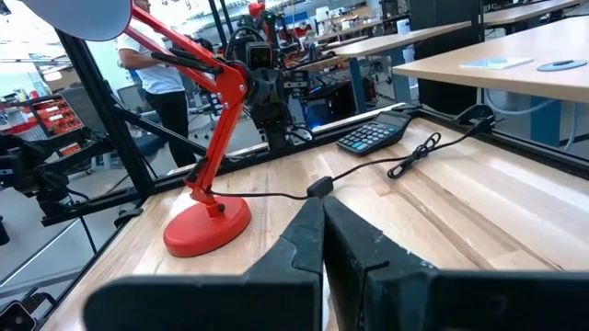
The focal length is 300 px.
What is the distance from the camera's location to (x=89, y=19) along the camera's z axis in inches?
14.11

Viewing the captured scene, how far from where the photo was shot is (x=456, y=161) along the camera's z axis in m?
0.487

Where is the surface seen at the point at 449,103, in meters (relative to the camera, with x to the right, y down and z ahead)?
(1.180, -0.473, 2.249)

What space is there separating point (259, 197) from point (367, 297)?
51.8 cm

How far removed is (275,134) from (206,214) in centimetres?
30.4

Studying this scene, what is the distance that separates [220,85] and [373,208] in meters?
0.271

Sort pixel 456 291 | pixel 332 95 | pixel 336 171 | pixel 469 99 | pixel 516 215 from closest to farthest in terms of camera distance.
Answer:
1. pixel 456 291
2. pixel 516 215
3. pixel 336 171
4. pixel 469 99
5. pixel 332 95

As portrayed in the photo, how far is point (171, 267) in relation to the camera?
1.415 ft

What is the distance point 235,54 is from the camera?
1.918 feet

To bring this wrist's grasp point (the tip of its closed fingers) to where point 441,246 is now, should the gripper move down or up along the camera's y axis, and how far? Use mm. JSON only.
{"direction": "down", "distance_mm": 70}

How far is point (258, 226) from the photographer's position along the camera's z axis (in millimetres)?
476

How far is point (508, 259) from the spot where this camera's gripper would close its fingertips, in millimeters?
273

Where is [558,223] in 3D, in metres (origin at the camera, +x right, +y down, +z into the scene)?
(0.276, 0.060, 0.309)

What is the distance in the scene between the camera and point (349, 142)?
2.214 feet

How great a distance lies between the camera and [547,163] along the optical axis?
1.330 feet

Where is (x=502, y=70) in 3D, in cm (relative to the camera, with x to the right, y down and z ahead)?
(45.4, -20.7, 64.2)

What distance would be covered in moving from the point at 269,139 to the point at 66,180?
542mm

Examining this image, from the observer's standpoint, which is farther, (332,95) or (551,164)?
(332,95)

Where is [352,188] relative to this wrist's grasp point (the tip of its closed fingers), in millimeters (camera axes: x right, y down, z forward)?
(89, 20, 392)

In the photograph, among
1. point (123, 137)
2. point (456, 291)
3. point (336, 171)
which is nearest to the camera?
point (456, 291)

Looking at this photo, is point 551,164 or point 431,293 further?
point 551,164

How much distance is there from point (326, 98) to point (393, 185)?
2.113 m

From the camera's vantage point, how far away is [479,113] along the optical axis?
55.7cm

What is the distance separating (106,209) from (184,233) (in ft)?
1.432

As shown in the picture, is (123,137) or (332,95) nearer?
(123,137)

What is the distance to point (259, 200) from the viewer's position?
0.562 m

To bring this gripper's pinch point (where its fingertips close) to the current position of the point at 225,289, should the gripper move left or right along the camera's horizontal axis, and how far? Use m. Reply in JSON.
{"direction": "left", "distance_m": 0.018}
